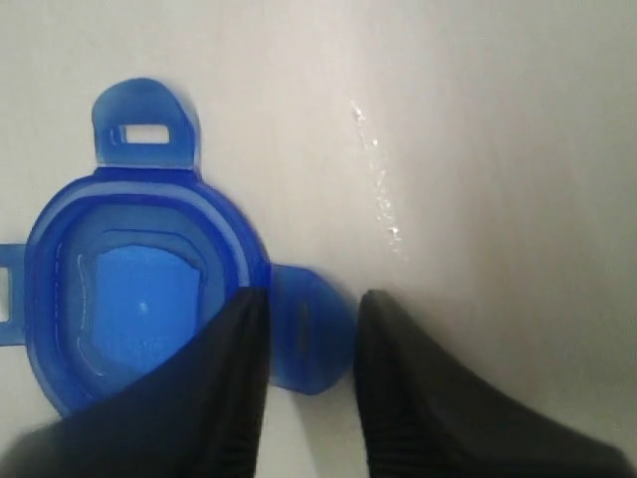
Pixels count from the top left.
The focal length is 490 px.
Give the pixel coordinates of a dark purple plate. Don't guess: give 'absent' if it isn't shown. absent
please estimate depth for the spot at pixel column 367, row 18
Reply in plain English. 11.9 cm from the camera.
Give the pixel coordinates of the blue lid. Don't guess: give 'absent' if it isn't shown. column 140, row 289
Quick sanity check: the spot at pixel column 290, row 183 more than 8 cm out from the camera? yes
